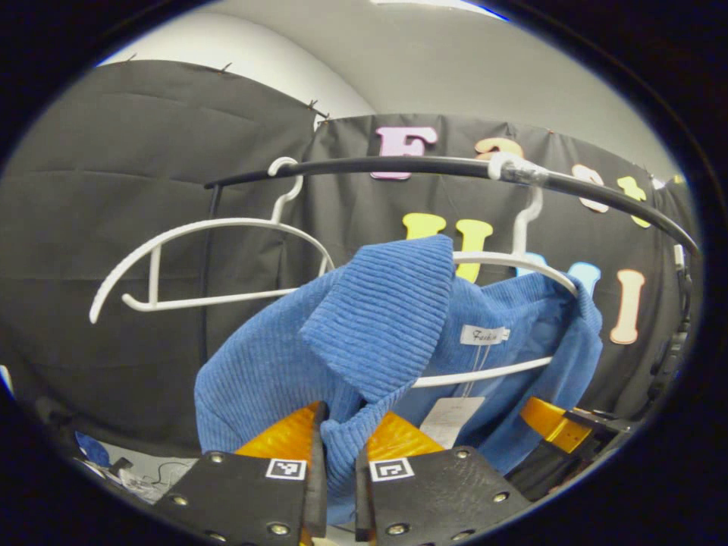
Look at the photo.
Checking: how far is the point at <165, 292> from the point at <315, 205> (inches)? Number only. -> 28.8
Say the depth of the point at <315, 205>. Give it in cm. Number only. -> 100.9
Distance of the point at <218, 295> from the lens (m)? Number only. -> 0.801
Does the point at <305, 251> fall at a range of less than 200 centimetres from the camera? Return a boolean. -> True
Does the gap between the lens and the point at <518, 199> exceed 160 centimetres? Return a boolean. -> False
